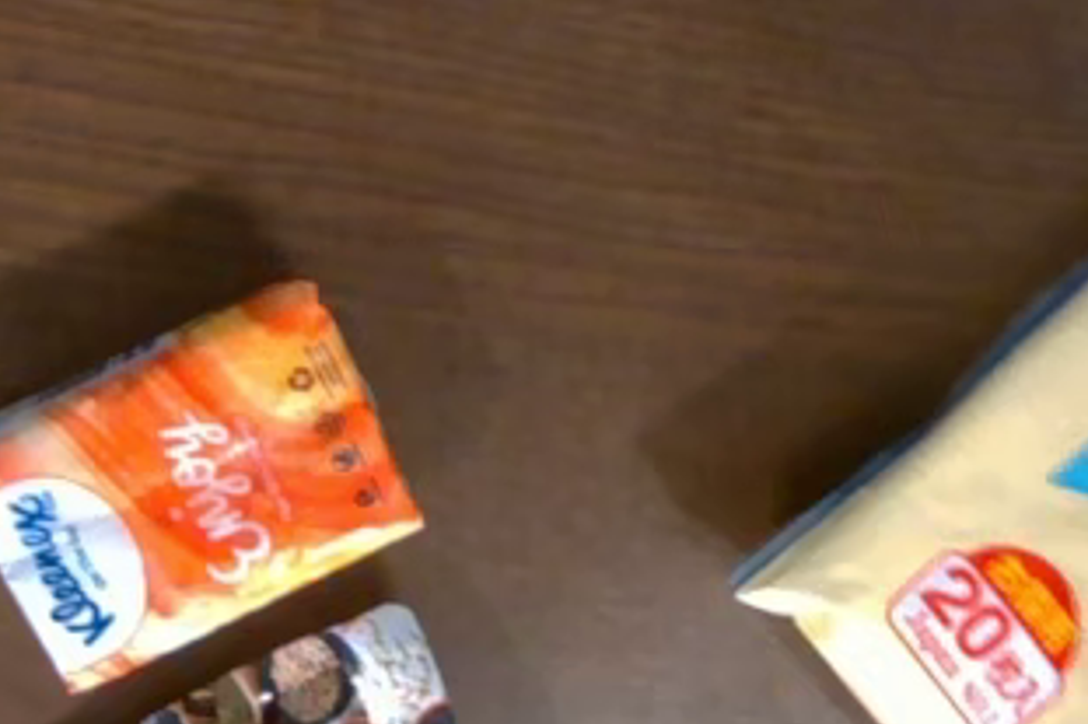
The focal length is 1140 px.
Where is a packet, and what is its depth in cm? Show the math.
Location: (176, 484)
Edge pixels: (2, 572), (366, 393)
Size in pixels = √((366 - 2)² + (572 - 393)²) = 406 px
Real size ≈ 7.3 cm
Distance from the camera = focal length × real size / size in pixels = 1140 × 7.3 / 406 = 20.5 cm
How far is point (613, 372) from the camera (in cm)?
24.3
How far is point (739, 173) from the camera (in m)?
0.239
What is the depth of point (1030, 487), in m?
0.229
